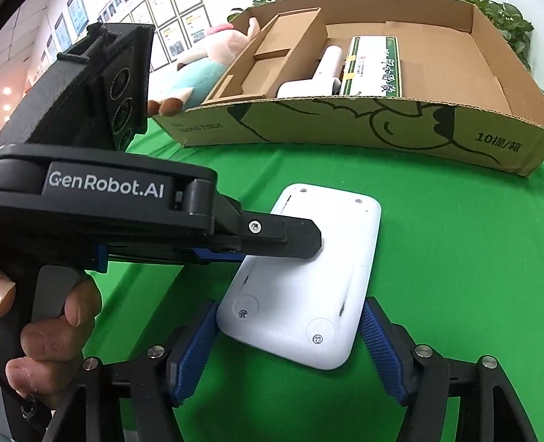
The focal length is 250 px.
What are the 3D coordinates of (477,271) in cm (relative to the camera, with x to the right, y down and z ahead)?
(12.4, 2.9, 10.8)

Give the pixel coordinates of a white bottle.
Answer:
[316, 78]

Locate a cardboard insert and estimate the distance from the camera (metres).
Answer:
[272,54], 0.263 metres

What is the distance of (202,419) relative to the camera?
97 millimetres

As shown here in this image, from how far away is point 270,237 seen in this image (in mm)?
95

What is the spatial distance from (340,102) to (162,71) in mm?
2029

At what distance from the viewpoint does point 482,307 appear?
94 millimetres

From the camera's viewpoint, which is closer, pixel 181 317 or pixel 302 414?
pixel 302 414

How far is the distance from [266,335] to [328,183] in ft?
0.396

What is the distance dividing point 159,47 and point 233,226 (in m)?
2.061

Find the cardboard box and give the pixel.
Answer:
(500, 155)

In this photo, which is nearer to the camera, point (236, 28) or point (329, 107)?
point (329, 107)

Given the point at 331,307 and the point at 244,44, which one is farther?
the point at 244,44

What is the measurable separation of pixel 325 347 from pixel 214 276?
9.0cm

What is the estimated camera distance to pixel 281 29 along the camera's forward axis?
0.275 m

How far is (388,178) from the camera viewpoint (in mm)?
169

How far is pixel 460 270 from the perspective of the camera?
0.372ft

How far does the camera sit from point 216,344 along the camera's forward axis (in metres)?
0.127

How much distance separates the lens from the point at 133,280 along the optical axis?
0.177 m

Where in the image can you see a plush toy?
(196, 66)

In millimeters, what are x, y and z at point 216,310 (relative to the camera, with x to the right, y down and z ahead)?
(-27, 42, 110)

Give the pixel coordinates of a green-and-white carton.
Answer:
(373, 66)
